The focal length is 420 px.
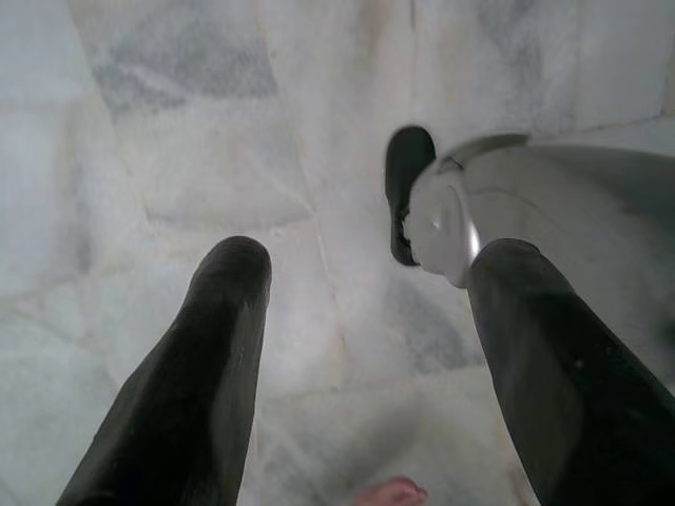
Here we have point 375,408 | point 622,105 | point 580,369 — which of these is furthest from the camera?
point 375,408

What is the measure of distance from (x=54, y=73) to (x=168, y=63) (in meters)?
0.168

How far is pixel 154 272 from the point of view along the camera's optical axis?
25.12 inches

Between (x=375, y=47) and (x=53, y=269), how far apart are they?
1.913 ft

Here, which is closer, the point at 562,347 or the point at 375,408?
the point at 562,347

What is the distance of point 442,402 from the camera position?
0.641m

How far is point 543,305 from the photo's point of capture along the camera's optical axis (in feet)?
0.248

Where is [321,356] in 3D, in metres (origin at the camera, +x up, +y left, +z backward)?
(-0.153, 0.022, -0.647)

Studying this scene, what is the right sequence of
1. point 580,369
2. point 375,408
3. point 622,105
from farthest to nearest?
point 375,408 → point 622,105 → point 580,369

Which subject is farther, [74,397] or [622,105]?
[74,397]

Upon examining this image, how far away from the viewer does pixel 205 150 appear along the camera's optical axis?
0.598 m

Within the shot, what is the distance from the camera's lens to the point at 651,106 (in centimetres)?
53.8

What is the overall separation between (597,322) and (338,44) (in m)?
0.570

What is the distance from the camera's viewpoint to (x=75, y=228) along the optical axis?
0.635 metres

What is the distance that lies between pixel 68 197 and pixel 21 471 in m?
0.509

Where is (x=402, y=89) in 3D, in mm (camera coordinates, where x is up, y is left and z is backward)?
(225, -90, -562)

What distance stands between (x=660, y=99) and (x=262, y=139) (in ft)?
1.725

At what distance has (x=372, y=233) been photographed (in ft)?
1.977

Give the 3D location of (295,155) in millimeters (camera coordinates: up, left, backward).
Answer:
(142, 55, -591)

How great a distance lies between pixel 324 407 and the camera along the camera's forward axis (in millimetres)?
661

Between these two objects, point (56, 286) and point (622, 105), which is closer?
point (622, 105)

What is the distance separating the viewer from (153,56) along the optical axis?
0.575 meters

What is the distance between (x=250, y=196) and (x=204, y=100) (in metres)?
0.146
